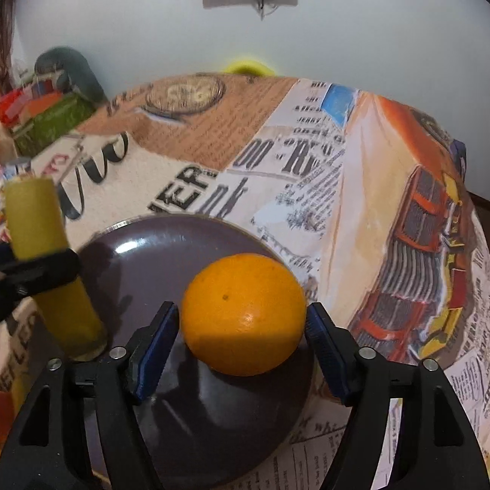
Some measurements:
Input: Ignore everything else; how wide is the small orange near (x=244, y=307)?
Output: About 6.2 cm.
